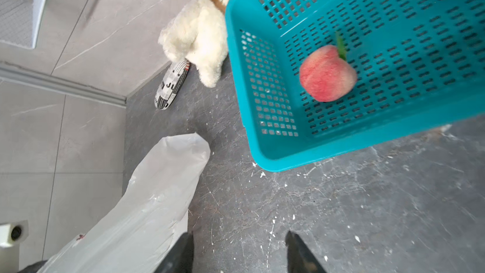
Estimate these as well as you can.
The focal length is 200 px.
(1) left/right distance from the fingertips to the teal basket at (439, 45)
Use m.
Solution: 0.223 meters to the right.
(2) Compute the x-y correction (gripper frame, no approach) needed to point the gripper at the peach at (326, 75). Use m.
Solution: 0.101 meters to the right / 0.037 meters up.
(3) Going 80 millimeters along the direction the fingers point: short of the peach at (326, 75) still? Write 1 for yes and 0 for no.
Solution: 1
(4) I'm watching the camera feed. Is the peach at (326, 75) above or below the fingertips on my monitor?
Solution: Above.
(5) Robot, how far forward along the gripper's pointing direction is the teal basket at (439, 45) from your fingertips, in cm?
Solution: 17.9 centimeters.
